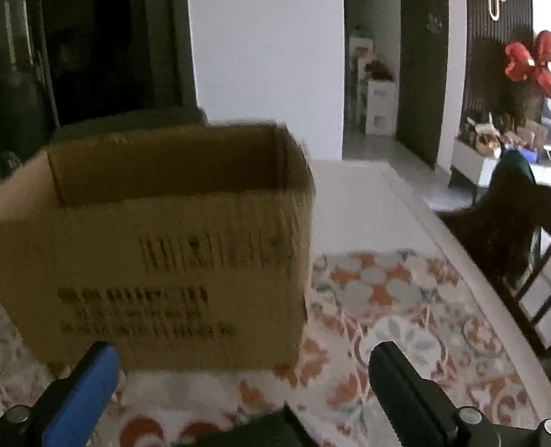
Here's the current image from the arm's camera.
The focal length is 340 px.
**Question:** Checking: how far is pixel (274, 334) from my camera right now? Answer in a sentence.
**Answer:** It's 21.8 cm away.

**Question:** Is the gap between the camera and pixel (421, 22) smaller than 590 cm? Return a boolean.
**Answer:** true

**Question:** what is distance between pixel (205, 428) and pixel (371, 84)
Tell me briefly.
**Answer:** Roughly 347.3 cm.

**Question:** Need depth of pixel (371, 84) from the camera. Answer in a sentence.
**Answer:** I'd say 312.6 cm.

**Question:** Need depth of pixel (205, 428) from the camera. Tell me briefly.
**Answer:** 19.8 cm.

**Question:** How far from the camera would you say pixel (113, 382) is? Answer in a sentence.
**Answer:** I'd say 9.7 cm.

**Question:** Pick the nearer of pixel (418, 127) and pixel (260, 366). Answer in a sentence.
**Answer:** That's pixel (260, 366).

